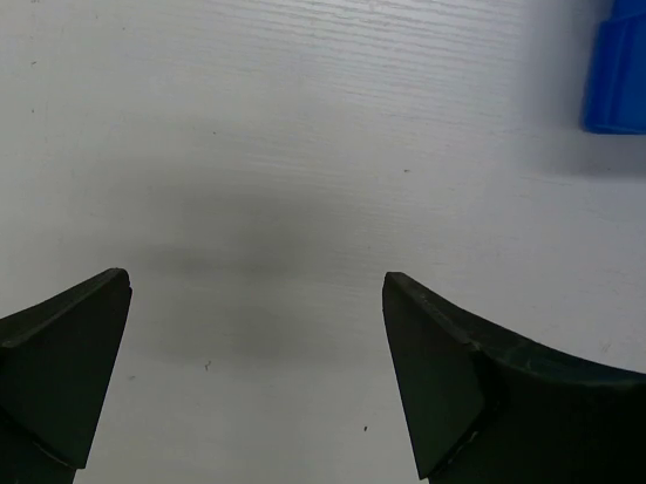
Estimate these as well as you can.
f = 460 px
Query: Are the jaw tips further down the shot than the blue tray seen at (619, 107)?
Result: Yes.
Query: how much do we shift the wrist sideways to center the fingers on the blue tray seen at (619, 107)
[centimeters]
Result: Right 17.8 cm.
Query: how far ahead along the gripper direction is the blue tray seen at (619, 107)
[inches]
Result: Around 4.3 in.
